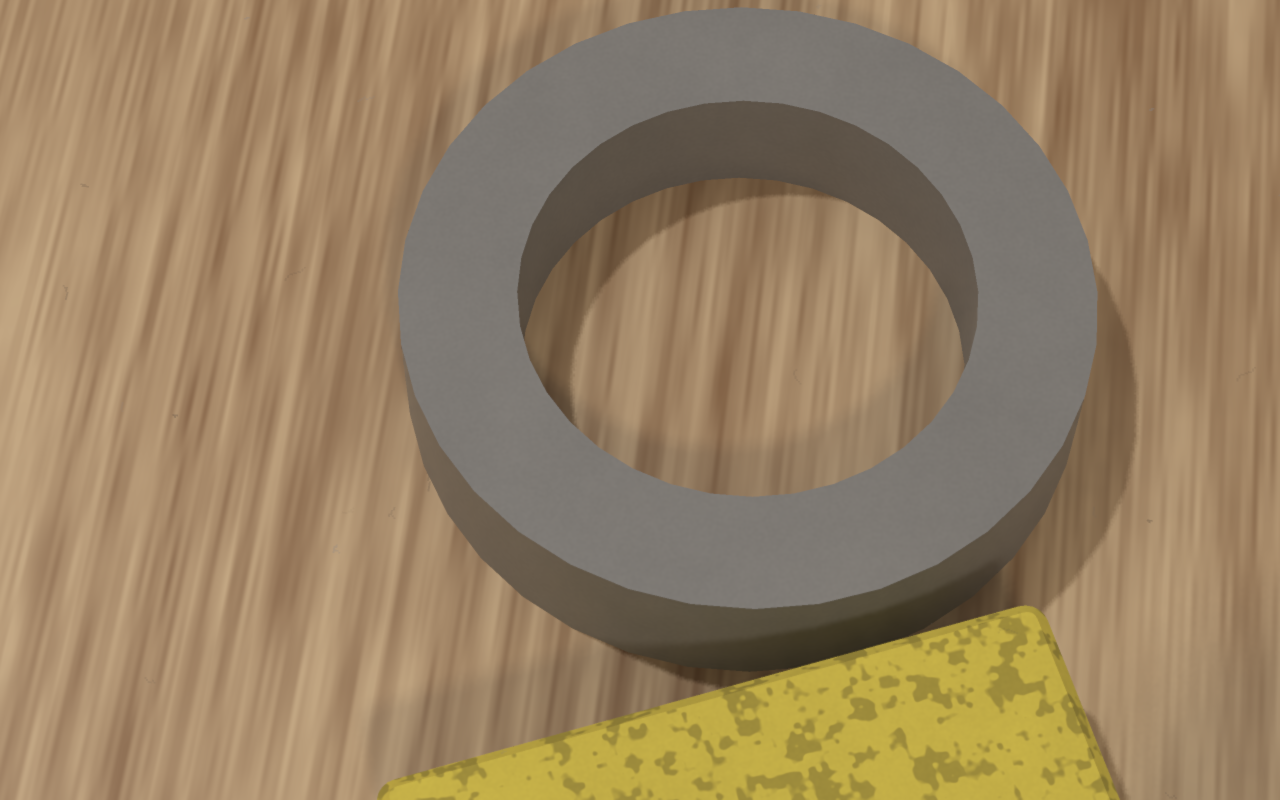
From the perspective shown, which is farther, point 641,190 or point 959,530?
point 641,190

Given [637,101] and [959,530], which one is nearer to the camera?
[959,530]

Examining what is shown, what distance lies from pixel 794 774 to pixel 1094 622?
2.80 inches

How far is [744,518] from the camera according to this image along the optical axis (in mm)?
487

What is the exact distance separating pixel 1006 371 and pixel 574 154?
82 millimetres

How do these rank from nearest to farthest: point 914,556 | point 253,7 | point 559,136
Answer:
point 914,556 < point 559,136 < point 253,7

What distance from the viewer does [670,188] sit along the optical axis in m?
0.546

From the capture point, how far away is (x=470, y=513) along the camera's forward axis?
1.639 feet

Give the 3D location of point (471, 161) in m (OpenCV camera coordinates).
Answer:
(-0.028, -0.040, 0.520)

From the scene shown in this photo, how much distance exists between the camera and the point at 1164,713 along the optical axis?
0.497 metres

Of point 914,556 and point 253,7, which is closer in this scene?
point 914,556

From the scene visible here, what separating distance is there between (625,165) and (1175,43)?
10.7 centimetres

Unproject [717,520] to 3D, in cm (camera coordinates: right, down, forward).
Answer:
(1.2, 1.9, 48.7)

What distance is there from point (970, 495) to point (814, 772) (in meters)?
0.056

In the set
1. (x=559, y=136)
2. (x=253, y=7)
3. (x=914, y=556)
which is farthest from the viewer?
(x=253, y=7)

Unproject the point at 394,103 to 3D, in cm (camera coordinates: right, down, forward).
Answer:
(-4.4, -5.3, 55.4)

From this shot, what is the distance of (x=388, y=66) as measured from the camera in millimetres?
558

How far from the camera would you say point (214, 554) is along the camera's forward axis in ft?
1.674

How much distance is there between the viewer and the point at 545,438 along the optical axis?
494mm

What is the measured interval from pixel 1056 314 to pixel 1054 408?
18 millimetres

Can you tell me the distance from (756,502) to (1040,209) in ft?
0.241

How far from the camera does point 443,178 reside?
20.39 inches

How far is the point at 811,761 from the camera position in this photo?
46.1 cm
